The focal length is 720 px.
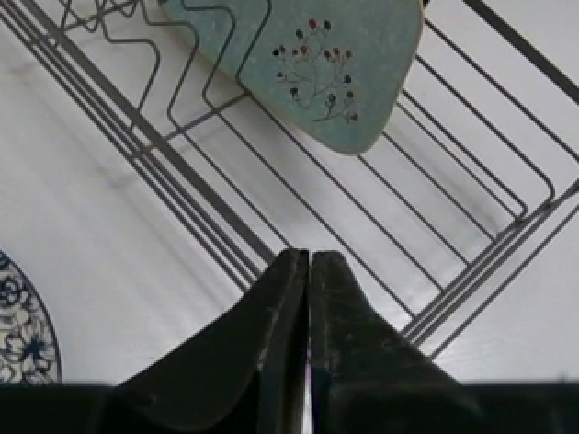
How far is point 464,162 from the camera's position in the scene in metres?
0.540

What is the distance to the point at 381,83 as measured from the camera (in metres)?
0.423

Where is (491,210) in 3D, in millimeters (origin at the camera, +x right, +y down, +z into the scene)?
(149, -5, 522)

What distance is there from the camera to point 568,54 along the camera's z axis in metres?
0.645

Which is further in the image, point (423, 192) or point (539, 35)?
point (539, 35)

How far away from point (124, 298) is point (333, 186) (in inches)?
6.35

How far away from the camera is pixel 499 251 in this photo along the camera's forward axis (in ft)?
1.591

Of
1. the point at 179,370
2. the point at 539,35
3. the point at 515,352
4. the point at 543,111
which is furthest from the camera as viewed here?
the point at 539,35

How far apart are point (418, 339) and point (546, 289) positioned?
0.117m

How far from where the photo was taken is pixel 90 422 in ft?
0.112

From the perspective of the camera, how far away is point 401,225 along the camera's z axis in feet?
1.624

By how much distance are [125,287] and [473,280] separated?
0.227 meters

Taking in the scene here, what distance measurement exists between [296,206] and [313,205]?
0.012 m

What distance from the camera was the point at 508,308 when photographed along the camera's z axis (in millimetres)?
483

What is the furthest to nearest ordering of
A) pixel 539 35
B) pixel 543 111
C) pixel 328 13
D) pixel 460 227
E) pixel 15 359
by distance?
pixel 539 35, pixel 543 111, pixel 460 227, pixel 328 13, pixel 15 359

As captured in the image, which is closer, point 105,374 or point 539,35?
point 105,374

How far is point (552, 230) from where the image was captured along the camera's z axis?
0.525m

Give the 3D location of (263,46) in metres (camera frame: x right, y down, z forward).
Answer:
(-0.017, -0.114, 0.478)

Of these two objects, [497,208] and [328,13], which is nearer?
[328,13]

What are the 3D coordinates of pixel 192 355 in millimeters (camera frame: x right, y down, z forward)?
(-12, 17, 91)

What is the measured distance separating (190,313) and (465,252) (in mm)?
196

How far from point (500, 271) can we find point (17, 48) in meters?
0.365

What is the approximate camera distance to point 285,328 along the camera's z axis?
0.329 feet
